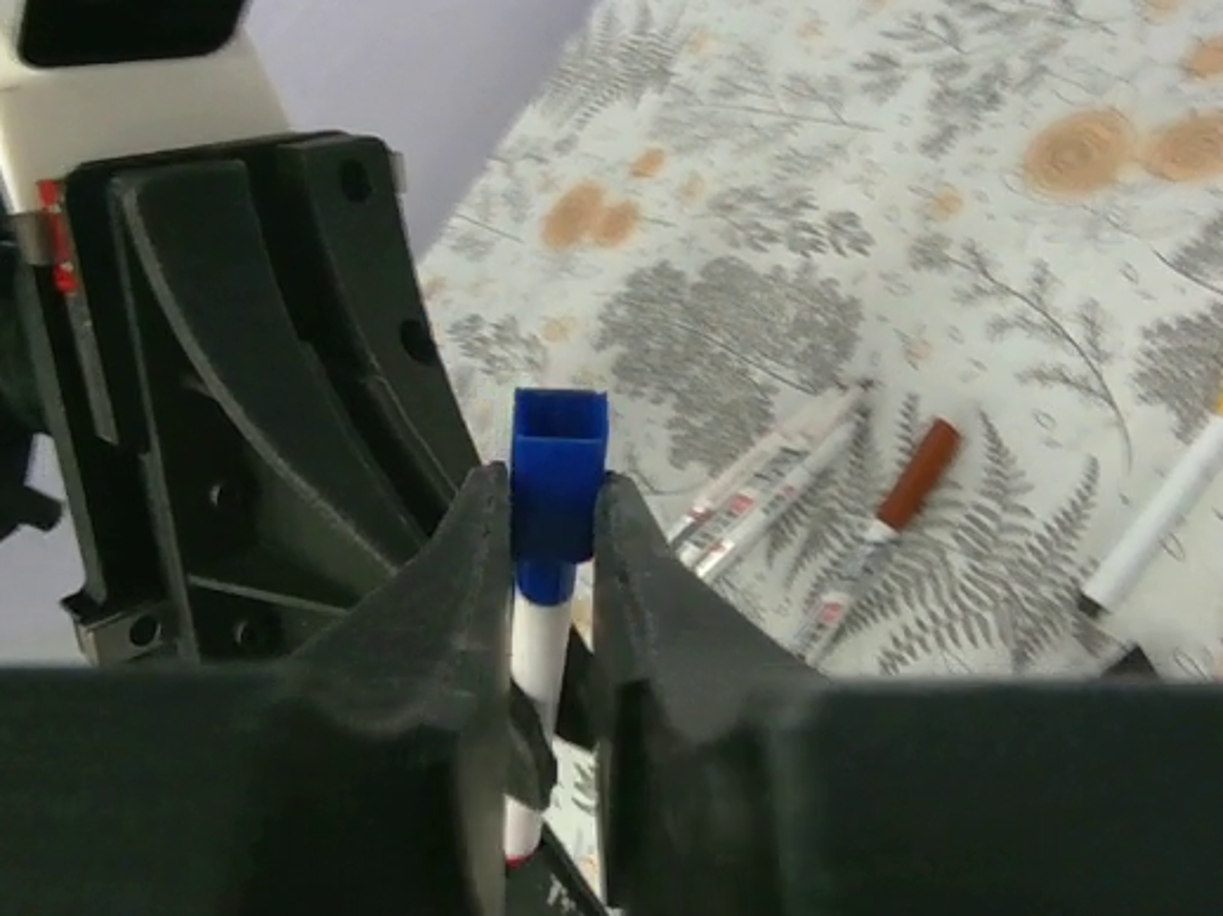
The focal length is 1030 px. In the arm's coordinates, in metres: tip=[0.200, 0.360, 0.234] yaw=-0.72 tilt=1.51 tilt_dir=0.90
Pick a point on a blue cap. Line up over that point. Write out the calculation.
Blue cap: at (556, 416)
Spot straight below the gripper: (1102, 784)
Gap right in the image ~ 0.007 m (as if seen from straight overhead; perspective puts the point's pixel left of the landing spot)
Gap up in the image ~ 0.006 m
Image right, in the arm's axes = (cos(yaw), sin(yaw)) = (cos(-0.72), sin(-0.72)) = (0.752, -0.659)
Image up, in the arm's axes = (-sin(yaw), cos(yaw)) = (0.659, 0.752)
Move = gap right * image right + gap up * image up = 0.007 * (0.752, -0.659) + 0.006 * (0.659, 0.752) = (0.009, 0.000) m
New position = tip + move = (0.200, 0.360) + (0.009, 0.000) = (0.209, 0.360) m
Distance to move = sqrt(0.009**2 + 0.000**2) = 0.009 m
Already lined up (within 0.02 m)? 0.009 < 0.02, so yes
